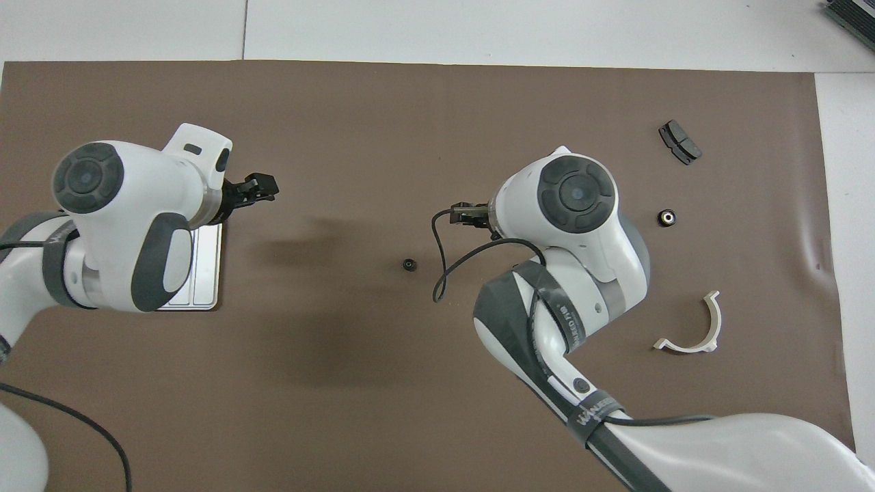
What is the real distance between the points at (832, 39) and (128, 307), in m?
1.307
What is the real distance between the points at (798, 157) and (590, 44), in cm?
45.6
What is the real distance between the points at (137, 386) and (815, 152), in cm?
133.9
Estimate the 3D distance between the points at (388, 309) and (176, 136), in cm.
44.3
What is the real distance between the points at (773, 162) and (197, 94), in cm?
112.7
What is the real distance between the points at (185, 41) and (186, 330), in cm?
57.0
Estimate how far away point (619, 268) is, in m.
0.441
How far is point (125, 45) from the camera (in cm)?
93.2
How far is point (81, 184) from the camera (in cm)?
44.2
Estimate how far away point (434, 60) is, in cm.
93.2
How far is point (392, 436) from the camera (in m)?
0.830
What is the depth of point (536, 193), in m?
0.417
